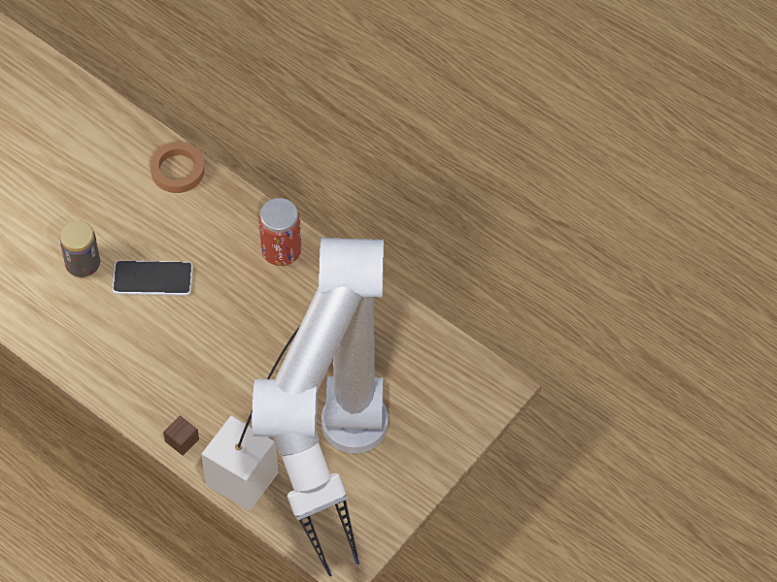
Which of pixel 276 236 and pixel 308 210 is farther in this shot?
pixel 308 210

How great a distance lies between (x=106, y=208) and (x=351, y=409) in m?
0.76

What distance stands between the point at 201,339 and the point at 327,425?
1.180ft

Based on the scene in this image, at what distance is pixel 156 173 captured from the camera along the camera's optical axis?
4795 millimetres

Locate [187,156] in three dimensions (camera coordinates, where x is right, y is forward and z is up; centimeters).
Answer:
(-41.8, 484.0, 28.0)

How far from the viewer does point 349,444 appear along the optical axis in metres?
4.47

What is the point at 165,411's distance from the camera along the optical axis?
4543 millimetres

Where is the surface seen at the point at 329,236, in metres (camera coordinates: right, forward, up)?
(-0.142, 5.608, 0.133)

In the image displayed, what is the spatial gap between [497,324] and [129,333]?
1154 millimetres

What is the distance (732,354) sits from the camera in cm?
545.0

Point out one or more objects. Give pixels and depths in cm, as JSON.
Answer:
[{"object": "cube", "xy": [181, 436], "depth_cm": 446.4}, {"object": "phone", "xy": [152, 277], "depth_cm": 468.7}]

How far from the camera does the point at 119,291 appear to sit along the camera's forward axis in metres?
4.67

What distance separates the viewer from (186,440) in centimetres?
446.4

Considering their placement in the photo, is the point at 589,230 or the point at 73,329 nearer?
the point at 73,329

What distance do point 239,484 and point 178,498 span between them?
0.93 metres

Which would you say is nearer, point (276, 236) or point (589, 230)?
point (276, 236)

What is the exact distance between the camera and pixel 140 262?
15.436ft

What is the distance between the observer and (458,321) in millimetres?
5490
